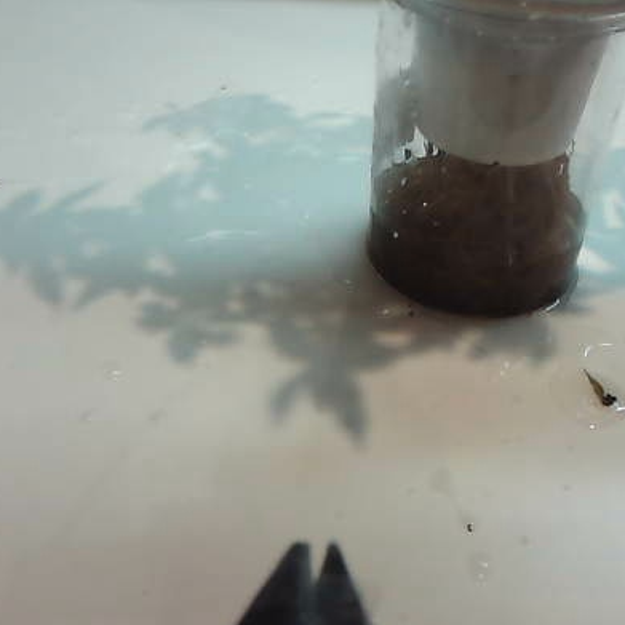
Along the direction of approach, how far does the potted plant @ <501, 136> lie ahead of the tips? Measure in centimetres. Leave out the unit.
20.1
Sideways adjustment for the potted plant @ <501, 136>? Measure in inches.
2.0 to the right
